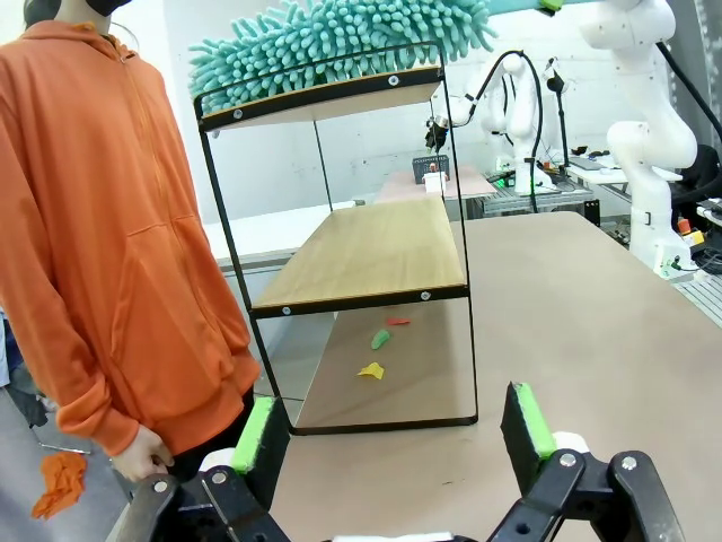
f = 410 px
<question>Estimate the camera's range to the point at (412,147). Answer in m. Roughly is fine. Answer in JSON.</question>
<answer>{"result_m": 3.54}</answer>
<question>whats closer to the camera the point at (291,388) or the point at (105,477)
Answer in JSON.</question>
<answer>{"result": "point at (291,388)"}</answer>
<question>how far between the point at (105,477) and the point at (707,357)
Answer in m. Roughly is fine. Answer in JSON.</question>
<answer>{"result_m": 2.10}</answer>
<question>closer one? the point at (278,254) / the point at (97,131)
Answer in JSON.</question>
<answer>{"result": "point at (97,131)"}</answer>
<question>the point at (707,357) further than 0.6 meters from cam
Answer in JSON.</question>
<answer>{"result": false}</answer>
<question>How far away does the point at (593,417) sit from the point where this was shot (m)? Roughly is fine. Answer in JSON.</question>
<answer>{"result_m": 0.36}</answer>
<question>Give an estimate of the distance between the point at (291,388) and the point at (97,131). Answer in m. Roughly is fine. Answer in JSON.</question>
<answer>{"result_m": 0.43}</answer>
